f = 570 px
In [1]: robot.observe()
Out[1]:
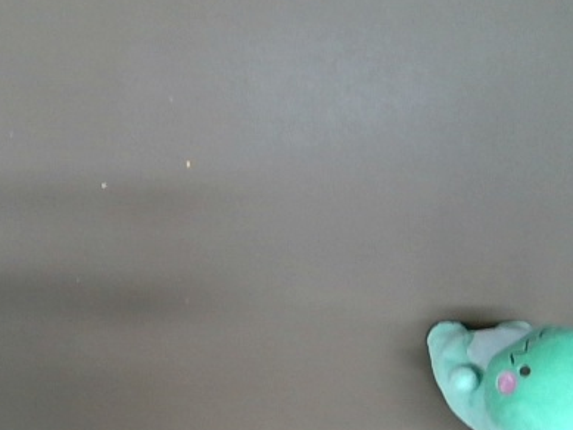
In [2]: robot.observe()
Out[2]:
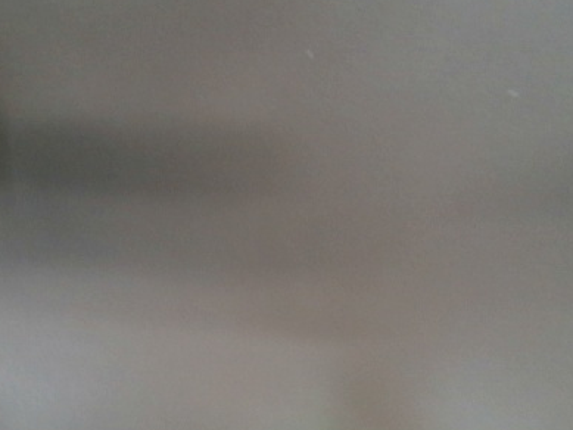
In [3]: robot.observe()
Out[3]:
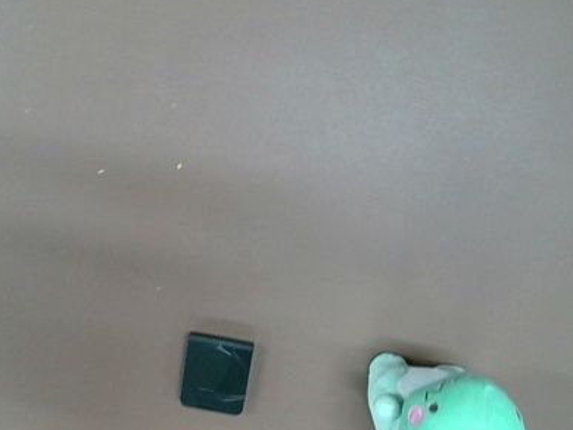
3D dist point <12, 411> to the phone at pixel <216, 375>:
0.250 m
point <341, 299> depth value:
0.609 m
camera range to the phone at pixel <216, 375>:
0.607 m
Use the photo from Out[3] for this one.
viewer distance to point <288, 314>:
0.611 m
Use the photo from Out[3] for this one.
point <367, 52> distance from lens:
0.577 m
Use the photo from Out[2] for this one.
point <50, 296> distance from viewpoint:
0.413 m
